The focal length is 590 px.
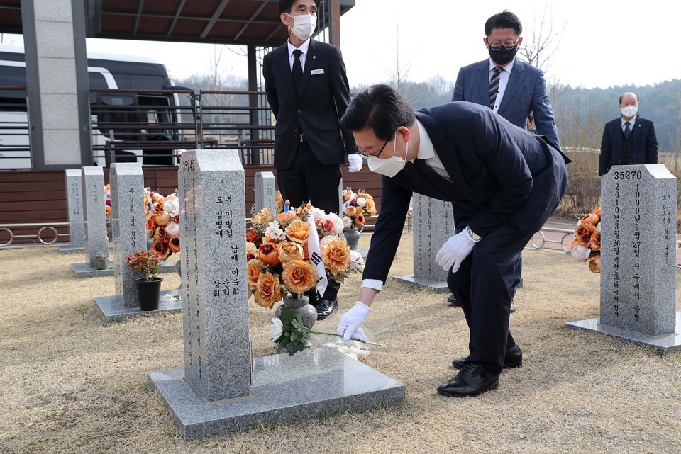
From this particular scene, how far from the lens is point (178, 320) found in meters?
4.02

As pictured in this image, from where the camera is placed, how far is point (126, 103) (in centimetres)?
1372

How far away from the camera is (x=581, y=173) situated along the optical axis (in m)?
12.7

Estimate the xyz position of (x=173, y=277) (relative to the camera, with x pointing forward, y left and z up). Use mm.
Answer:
(5730, 1619, -488)

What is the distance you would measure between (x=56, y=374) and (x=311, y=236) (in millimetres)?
1431

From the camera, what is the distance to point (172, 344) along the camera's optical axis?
11.3ft

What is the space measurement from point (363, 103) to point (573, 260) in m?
5.02

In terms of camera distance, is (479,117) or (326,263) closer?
(479,117)

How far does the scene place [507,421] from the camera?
2.29 meters

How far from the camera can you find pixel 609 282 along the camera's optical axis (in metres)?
3.57

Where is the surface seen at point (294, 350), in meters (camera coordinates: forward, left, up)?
(2.81, 0.22, -0.59)

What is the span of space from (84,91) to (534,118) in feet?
23.8

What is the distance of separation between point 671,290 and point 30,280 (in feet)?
17.7

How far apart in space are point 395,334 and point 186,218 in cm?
171

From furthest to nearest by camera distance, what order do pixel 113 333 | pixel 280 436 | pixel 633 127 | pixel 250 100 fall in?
1. pixel 250 100
2. pixel 633 127
3. pixel 113 333
4. pixel 280 436

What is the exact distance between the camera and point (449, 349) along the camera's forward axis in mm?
3270

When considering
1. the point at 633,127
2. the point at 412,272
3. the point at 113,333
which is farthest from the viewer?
the point at 633,127

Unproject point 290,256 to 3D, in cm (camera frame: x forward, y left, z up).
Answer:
(292, 25, -15)

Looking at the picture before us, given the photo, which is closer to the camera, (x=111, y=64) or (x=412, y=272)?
(x=412, y=272)

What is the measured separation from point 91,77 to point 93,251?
29.3 feet

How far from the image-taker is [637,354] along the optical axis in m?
3.13

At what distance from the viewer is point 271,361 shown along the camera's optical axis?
9.10 ft

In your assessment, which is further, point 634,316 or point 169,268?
point 169,268
